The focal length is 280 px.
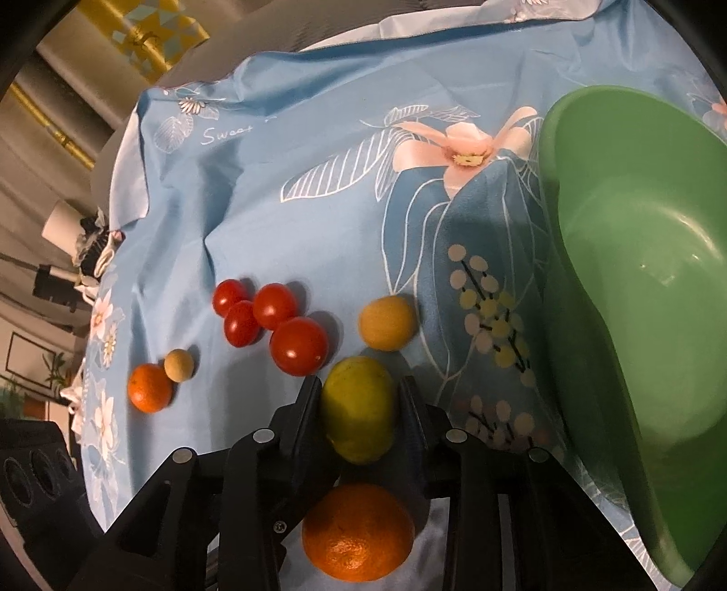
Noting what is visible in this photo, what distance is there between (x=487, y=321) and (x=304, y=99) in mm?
418

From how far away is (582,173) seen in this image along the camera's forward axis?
0.290 feet

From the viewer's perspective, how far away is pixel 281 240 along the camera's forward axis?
18.0 centimetres

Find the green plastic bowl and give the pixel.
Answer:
(636, 272)

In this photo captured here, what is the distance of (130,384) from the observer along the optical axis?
0.540 ft

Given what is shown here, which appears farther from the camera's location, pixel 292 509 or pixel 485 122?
pixel 485 122

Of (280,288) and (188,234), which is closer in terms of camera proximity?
(280,288)

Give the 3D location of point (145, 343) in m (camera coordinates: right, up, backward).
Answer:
(-0.206, -0.030, -0.205)

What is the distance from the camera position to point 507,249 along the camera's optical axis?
10.9 centimetres

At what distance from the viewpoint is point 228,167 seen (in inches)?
10.44

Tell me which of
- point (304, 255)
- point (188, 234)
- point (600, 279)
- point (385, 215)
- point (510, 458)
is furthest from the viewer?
point (188, 234)

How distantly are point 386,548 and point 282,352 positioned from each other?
0.10 meters

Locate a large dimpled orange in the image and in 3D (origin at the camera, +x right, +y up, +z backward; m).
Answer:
[358,532], at (-0.001, -0.076, -0.074)

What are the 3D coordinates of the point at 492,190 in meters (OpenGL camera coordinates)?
(0.059, 0.055, -0.109)

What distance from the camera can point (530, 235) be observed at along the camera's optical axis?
114 mm

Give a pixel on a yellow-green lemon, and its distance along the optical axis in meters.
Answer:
[358,409], 0.099 meters

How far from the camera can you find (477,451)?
0.07 meters

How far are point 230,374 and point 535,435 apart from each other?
0.571 feet

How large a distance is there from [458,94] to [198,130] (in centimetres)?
39.7

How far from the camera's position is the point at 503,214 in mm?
111
